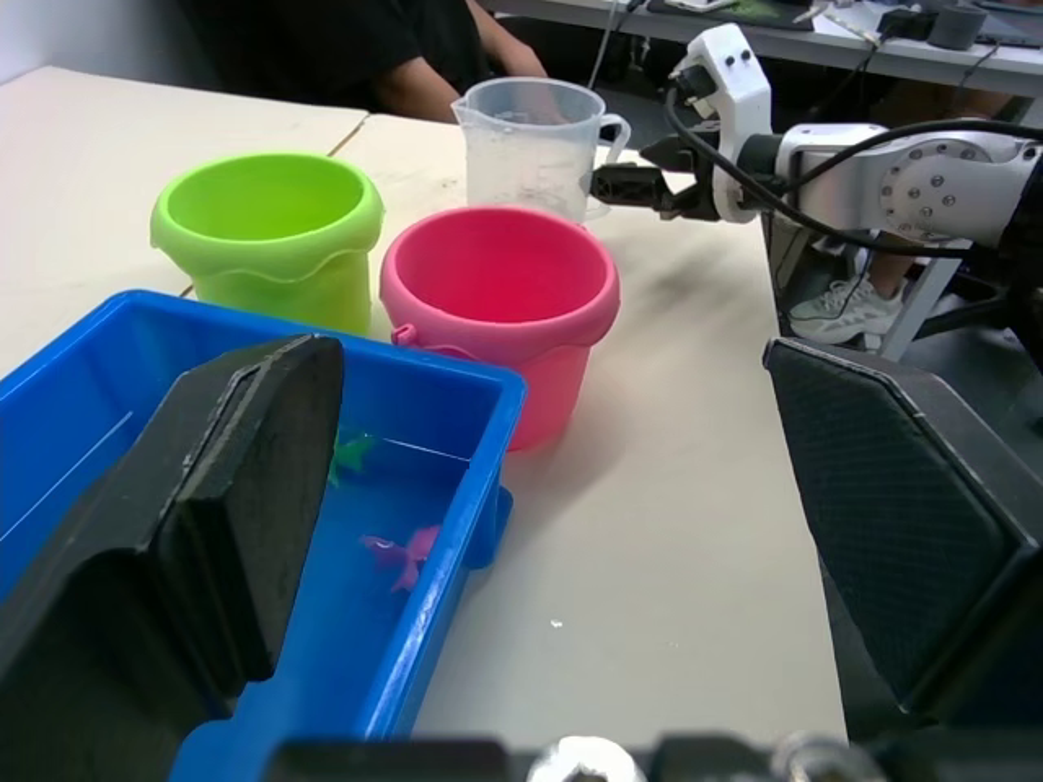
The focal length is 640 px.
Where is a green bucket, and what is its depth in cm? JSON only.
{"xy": [305, 251], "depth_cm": 30.6}
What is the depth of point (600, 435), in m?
0.350
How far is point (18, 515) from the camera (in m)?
0.245
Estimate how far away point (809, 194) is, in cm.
38.7
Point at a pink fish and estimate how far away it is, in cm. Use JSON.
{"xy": [388, 549], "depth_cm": 27.7}
